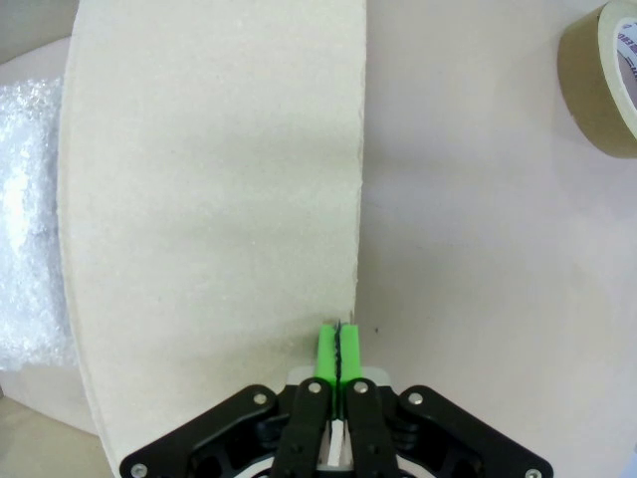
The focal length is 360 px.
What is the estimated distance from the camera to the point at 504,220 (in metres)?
0.20

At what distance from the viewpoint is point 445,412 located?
0.290 feet

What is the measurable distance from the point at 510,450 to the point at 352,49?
142 mm

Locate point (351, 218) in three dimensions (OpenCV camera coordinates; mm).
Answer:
(13, -11, 134)

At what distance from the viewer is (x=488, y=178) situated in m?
0.20

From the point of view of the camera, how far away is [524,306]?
211 millimetres

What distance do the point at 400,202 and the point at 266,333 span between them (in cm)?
11.3

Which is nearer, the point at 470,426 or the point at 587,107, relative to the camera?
the point at 470,426

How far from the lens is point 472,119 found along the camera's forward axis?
0.19 meters

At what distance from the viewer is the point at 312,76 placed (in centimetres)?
12.3

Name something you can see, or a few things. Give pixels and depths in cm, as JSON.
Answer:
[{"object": "table", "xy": [479, 198], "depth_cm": 20.1}]

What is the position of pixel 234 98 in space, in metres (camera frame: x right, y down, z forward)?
(-0.031, -0.055, 0.121)

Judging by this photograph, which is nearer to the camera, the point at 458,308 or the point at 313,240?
the point at 313,240

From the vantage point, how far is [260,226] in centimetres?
13.1

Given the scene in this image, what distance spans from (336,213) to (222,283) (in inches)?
2.02

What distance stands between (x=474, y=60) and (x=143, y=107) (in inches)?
7.45

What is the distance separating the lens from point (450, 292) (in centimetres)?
21.2

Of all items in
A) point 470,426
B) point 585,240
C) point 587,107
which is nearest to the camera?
point 470,426
